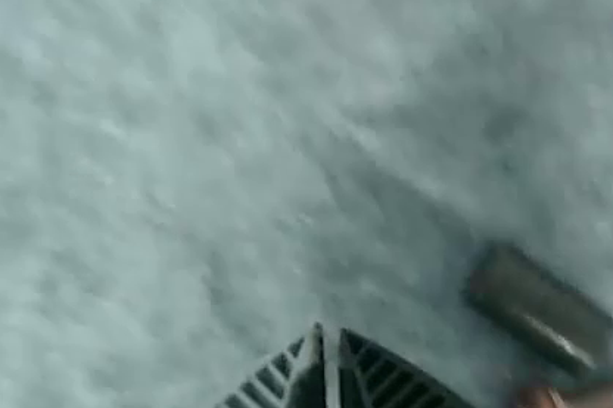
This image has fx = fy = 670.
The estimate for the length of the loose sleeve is 4.0 centimetres.
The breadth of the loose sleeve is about 1.8 centimetres.
